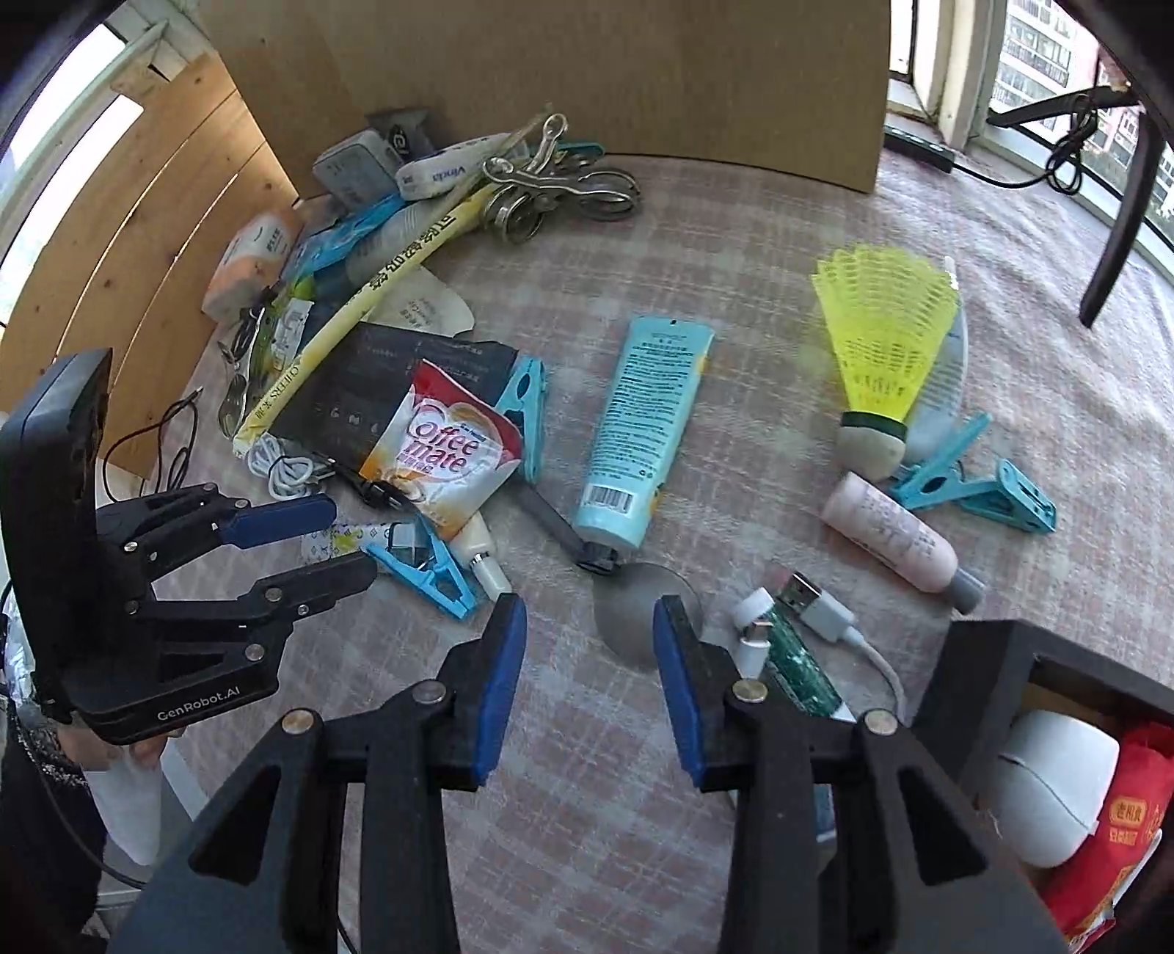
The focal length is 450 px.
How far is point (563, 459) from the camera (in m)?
0.184
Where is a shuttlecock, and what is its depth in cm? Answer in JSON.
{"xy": [890, 306], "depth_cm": 12.0}
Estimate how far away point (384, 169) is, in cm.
25.6
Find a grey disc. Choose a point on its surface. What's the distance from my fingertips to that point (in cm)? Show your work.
Where the fingertips would meet: at (592, 613), depth ~ 12.9 cm
Grey disc: at (625, 597), depth ~ 16.2 cm
Forward = object depth - fingertip depth = 16.2 - 12.9 = 3.3 cm
Right of the fingertips ~ 1.2 cm
Down from the fingertips ~ 0.3 cm
Total distance = sqrt(forward**2 + right**2 + down**2) = sqrt(3.3**2 + 1.2**2 + 0.3**2) = 3.5 cm
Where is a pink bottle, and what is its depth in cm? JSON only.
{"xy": [866, 514], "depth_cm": 12.8}
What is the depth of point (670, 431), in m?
0.161
